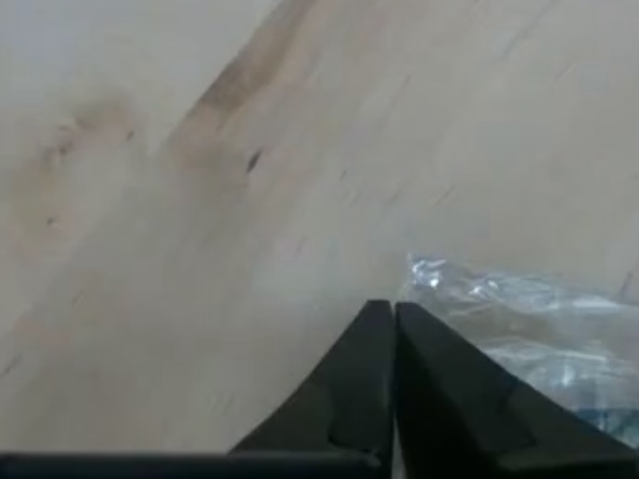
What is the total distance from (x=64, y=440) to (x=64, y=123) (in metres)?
0.048

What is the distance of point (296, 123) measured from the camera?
96 millimetres

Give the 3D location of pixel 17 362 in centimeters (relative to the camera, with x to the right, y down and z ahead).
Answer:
(-4.5, 1.8, 9.1)

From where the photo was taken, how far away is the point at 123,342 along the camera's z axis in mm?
92

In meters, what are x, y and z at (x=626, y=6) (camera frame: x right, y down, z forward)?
(0.052, -0.039, 0.098)

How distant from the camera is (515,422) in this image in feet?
0.208

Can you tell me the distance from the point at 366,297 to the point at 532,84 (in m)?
0.044

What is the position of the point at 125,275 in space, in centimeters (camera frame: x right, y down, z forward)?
(-2.9, 0.5, 9.3)

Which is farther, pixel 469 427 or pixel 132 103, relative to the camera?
pixel 132 103

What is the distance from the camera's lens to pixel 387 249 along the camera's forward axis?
94 mm

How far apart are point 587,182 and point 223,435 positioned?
6.9 cm

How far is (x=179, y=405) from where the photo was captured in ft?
0.298

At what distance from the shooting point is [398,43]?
0.097 meters

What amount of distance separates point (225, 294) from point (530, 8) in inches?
2.69

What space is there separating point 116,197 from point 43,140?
0.050 ft

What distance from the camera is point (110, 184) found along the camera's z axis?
0.094 m

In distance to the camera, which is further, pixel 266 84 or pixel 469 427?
pixel 266 84

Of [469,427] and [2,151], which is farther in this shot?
[2,151]

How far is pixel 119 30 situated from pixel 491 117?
0.062 metres

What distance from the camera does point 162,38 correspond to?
97 millimetres

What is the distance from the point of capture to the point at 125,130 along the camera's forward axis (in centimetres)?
9.6
